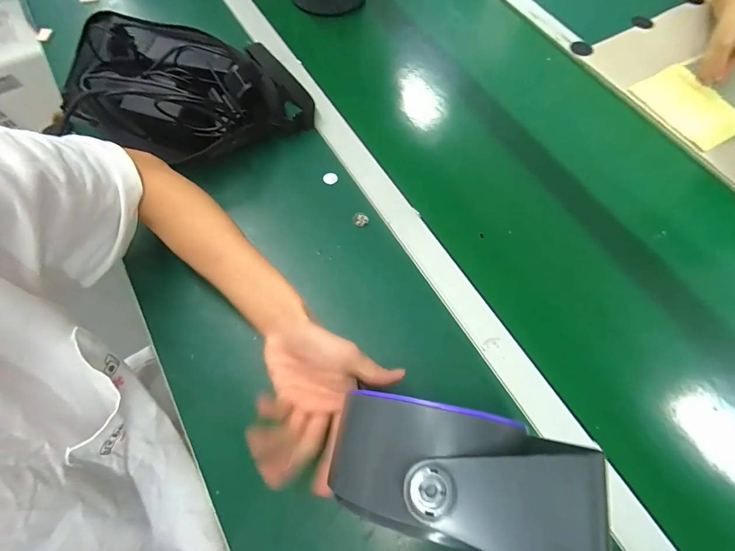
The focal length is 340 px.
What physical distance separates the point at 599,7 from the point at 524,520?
3.975 ft

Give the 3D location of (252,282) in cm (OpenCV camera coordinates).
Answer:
(-10.7, 0.7, 31.9)

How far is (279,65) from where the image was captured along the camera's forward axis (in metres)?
0.506

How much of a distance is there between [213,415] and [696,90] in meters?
0.823

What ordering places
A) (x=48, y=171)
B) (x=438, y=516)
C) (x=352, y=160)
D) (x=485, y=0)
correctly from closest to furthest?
(x=438, y=516) < (x=48, y=171) < (x=352, y=160) < (x=485, y=0)

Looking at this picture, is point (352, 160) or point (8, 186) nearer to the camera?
point (8, 186)

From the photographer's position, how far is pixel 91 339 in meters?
0.299

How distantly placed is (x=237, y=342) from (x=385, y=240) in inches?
8.16

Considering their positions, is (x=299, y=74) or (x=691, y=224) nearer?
(x=691, y=224)

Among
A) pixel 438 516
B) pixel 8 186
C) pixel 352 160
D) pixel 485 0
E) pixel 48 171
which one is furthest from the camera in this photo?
pixel 485 0

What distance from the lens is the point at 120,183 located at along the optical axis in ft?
1.041

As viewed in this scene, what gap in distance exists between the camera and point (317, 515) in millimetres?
333

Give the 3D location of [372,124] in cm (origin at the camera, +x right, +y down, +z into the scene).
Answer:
(1.2, -37.7, 85.5)

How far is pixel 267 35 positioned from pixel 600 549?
717 millimetres

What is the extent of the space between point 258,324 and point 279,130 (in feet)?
0.934

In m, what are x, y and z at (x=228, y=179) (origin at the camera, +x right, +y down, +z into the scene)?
(-0.176, -0.121, 0.433)

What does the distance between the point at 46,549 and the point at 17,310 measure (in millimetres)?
163

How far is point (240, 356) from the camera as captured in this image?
36.3 centimetres

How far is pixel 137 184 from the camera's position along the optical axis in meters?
0.328

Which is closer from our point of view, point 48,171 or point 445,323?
point 48,171

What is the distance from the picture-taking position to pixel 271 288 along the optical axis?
31.6 centimetres

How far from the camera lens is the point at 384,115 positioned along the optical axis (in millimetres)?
819

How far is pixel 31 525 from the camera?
209mm
